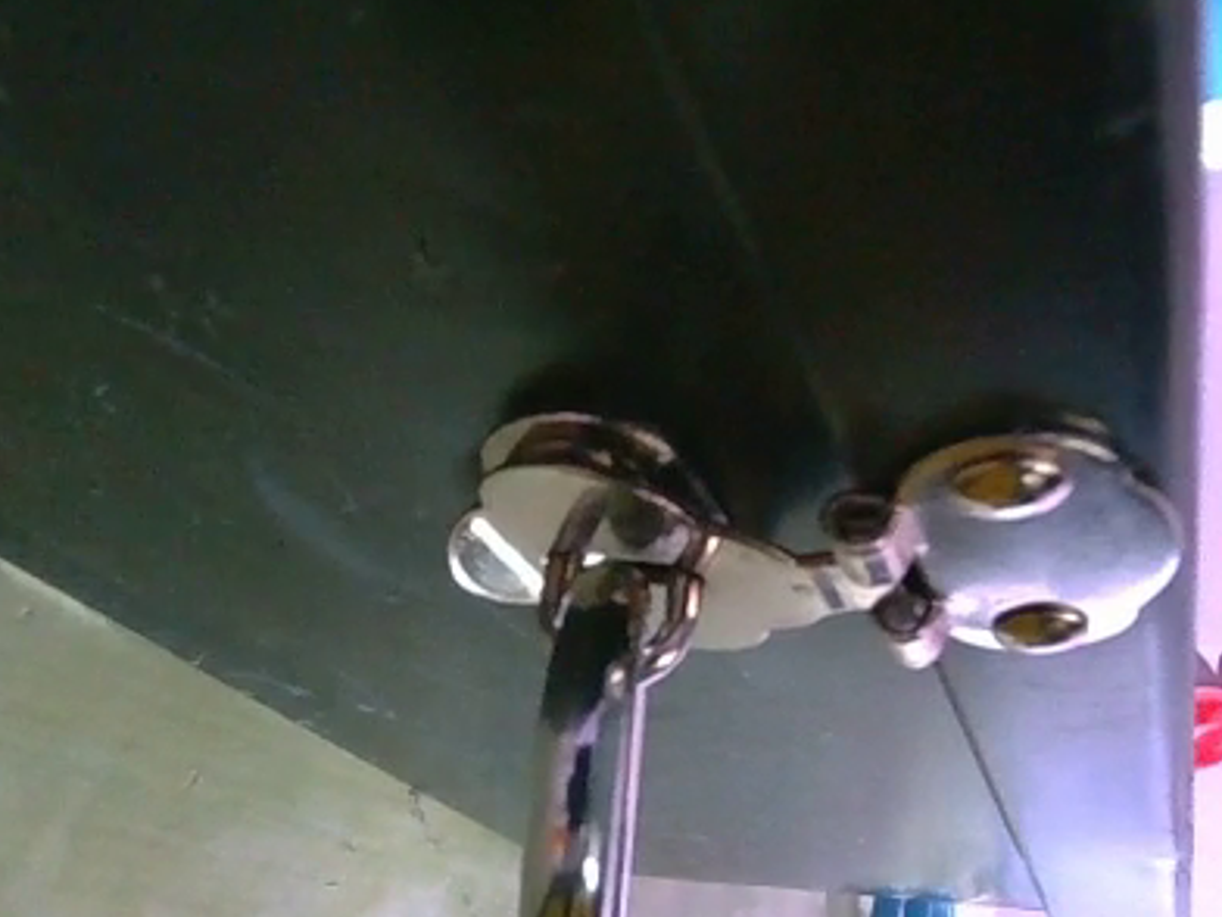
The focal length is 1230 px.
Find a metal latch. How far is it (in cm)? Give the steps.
Position in the image: (1027, 541)
Edges: (453, 535), (1179, 549)
Apparent span = sqrt((1179 - 453)^2 + (549 - 535)^2) = 726 px
Physical span ≈ 3.8 cm
Distance from the camera = focal length * physical span / apparent span = 1230 * 3.8 / 726 = 6.4 cm
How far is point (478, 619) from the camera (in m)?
0.090
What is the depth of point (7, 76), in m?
0.044
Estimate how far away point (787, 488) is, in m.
0.063
